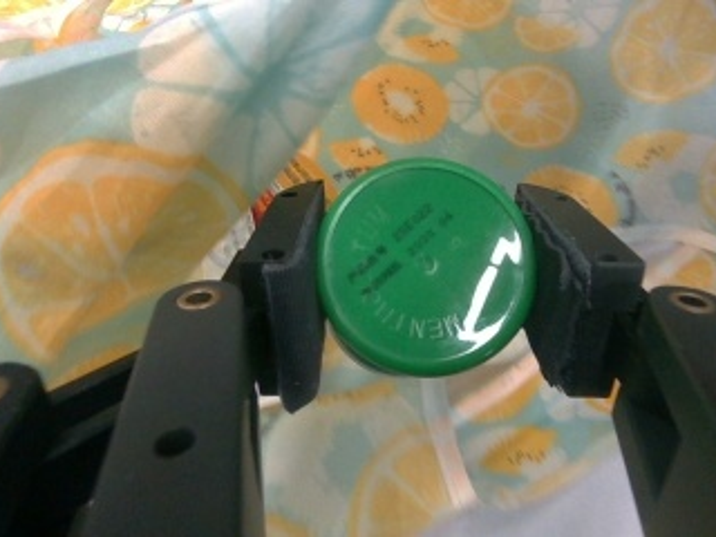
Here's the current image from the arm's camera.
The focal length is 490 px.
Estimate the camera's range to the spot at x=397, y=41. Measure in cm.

25.2

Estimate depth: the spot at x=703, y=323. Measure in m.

0.066

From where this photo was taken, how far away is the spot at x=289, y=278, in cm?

7.5

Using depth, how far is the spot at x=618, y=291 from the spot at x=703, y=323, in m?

0.012

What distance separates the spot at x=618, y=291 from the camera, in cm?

7.3

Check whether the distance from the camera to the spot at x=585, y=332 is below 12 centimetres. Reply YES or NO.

YES

